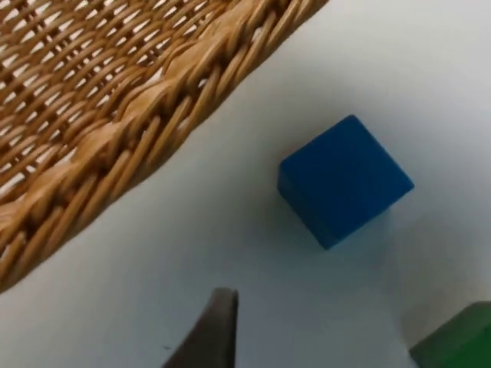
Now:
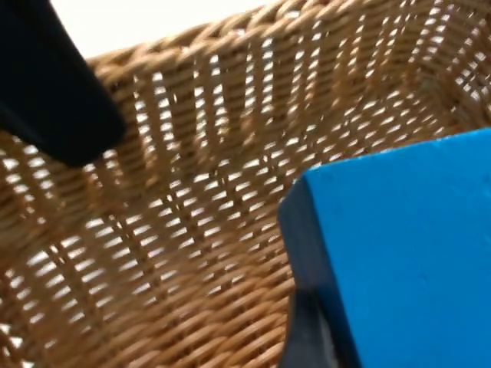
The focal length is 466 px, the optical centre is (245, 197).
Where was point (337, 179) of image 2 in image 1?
moved
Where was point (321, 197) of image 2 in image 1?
moved
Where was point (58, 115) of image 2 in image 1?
out of view
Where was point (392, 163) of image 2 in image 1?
moved
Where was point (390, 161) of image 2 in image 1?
moved
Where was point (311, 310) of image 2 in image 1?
on the gripper
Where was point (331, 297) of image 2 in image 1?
on the gripper
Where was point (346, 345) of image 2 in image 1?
on the gripper
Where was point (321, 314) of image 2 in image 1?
on the gripper
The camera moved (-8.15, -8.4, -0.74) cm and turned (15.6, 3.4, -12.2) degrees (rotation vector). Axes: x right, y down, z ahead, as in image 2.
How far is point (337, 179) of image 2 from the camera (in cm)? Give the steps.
Match in image 1: it moved, so can't triangulate
Estimated depth ~ 9.7 cm
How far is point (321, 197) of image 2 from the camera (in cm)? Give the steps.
Match in image 1: it moved, so can't triangulate
Estimated depth ~ 9.6 cm
